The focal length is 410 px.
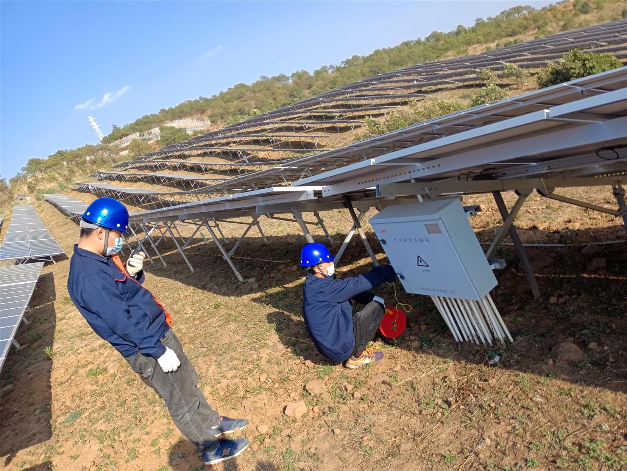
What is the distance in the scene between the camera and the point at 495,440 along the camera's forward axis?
2.87 m

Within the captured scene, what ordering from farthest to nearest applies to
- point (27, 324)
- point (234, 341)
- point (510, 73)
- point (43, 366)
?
point (510, 73) > point (27, 324) > point (43, 366) > point (234, 341)

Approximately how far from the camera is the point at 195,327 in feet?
23.3

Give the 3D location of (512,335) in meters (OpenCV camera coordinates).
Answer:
(1.91, 0.96, 3.91)

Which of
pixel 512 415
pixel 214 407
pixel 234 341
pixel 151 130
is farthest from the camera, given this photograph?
pixel 151 130

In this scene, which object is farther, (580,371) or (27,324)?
(27,324)

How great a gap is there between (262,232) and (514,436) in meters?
8.32

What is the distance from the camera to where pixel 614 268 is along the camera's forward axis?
14.7 ft

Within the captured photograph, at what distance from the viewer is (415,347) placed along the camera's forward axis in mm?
4328

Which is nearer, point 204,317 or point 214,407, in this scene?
point 214,407

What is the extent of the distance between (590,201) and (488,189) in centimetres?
421

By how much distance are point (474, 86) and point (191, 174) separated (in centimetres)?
1578

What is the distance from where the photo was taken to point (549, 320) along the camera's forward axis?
396 cm

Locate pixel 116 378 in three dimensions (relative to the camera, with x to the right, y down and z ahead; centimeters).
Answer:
(-293, 213, 608)

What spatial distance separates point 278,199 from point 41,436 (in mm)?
4158

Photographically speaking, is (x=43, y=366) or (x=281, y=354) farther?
(x=43, y=366)

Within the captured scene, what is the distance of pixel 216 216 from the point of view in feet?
29.9

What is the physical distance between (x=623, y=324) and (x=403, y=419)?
2076mm

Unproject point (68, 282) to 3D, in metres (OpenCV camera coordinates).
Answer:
(-1.73, 0.33, 2.88)

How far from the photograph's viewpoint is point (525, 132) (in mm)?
2783

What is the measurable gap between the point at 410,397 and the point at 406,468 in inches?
30.5

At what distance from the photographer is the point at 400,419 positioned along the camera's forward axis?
345 cm

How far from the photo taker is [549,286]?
15.0 ft
